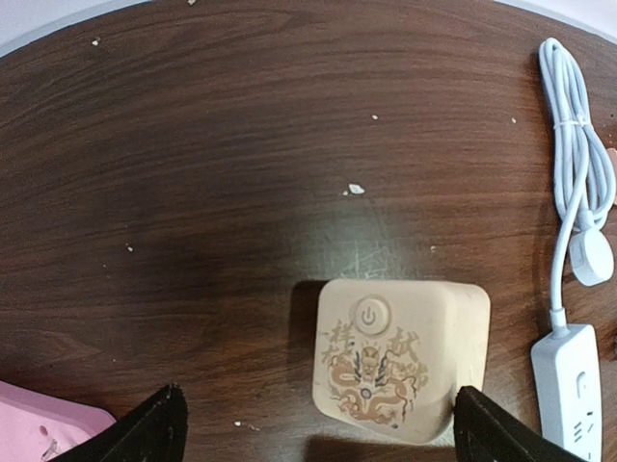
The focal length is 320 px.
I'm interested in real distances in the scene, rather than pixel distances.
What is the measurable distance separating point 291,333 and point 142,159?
5.01 inches

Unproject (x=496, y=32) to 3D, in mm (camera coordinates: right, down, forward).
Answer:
(154, -179, 209)

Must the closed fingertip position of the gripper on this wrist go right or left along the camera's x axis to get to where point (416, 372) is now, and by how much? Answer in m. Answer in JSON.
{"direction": "right", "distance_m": 0.032}

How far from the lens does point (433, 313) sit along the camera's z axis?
10.1cm

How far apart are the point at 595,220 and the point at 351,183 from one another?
0.595 feet

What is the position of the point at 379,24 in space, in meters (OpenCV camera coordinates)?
(0.044, -0.154, 0.193)

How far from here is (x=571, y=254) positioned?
0.166 m

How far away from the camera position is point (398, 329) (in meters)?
0.106

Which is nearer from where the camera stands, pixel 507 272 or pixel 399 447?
pixel 399 447

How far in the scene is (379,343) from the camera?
0.108 m

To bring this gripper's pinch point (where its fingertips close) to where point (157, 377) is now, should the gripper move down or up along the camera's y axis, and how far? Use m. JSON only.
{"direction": "down", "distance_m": 0.021}

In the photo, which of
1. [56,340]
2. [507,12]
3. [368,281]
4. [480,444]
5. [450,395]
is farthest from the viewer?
[507,12]

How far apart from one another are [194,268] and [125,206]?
5.4 cm

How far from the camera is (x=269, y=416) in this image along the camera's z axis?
0.153 meters

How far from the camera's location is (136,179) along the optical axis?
16.0cm

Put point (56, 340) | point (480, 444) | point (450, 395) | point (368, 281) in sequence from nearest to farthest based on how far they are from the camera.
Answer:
point (480, 444) < point (450, 395) < point (368, 281) < point (56, 340)

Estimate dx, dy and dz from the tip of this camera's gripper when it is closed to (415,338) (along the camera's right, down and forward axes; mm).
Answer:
(32, -20, 9)

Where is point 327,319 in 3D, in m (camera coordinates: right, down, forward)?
(0.004, 0.030, 0.122)

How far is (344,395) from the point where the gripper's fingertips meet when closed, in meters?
0.021

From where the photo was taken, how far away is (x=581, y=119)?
0.175 metres

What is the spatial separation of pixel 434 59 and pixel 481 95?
4.3cm

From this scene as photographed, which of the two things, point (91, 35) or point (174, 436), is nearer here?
point (174, 436)

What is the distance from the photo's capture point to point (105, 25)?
170mm

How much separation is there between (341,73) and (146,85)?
0.123 meters

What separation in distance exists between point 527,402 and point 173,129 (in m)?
0.287

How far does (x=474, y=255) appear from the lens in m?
0.178

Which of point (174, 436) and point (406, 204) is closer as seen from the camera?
point (174, 436)
